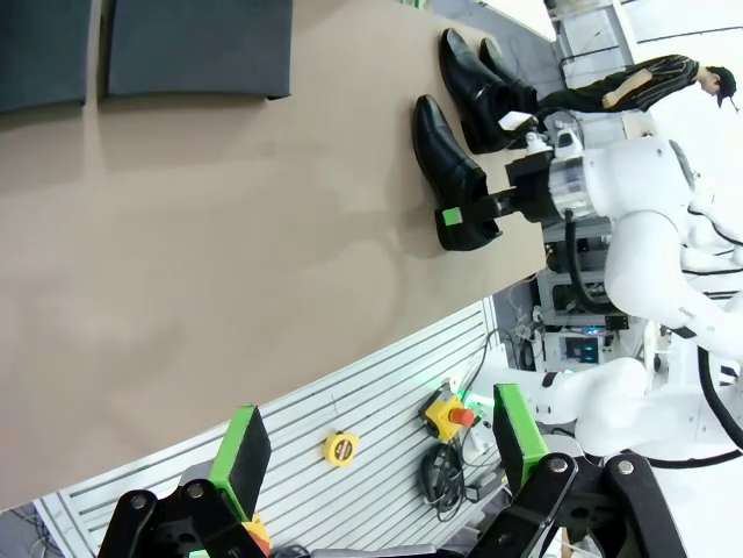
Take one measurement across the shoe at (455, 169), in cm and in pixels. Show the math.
Real size: about 8.5 cm
Edge pixels: (426, 178), (476, 164)
Size in pixels = sqrt((476 - 426)^2 + (178 - 164)^2) = 52 px
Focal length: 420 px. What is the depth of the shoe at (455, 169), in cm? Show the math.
Depth = focal length * real size / size in pixels = 420 * 8.5 / 52 = 68.7 cm
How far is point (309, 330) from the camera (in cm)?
54.1
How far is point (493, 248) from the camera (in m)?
0.833
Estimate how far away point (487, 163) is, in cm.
83.0
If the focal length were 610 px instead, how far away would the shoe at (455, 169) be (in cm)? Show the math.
Depth = focal length * real size / size in pixels = 610 * 8.5 / 52 = 99.7 cm
